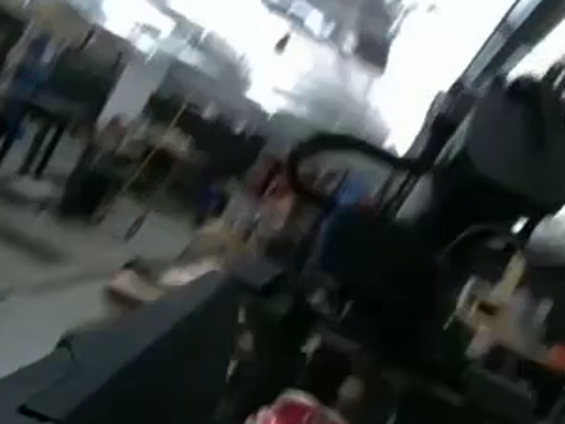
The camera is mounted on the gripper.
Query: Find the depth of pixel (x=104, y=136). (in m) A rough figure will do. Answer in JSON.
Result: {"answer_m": 5.4}
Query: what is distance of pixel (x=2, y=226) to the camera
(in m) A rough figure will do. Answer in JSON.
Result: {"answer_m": 4.6}
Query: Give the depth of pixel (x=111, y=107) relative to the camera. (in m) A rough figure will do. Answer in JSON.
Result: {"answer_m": 5.3}
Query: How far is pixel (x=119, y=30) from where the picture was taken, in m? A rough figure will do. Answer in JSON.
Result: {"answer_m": 5.2}
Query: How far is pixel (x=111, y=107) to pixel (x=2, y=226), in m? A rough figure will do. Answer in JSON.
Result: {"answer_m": 1.3}
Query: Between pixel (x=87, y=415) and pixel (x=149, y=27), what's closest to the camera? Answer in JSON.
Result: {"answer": "pixel (x=87, y=415)"}
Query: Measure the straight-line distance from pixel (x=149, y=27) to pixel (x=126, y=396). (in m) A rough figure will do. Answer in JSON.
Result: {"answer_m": 5.5}
